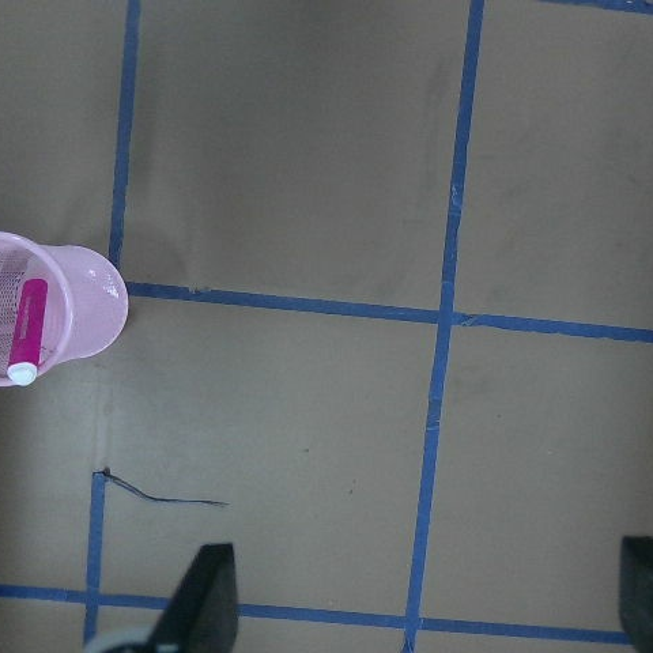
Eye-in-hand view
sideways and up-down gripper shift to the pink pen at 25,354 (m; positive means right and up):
-0.214, 0.019
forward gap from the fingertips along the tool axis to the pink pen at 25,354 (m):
0.204
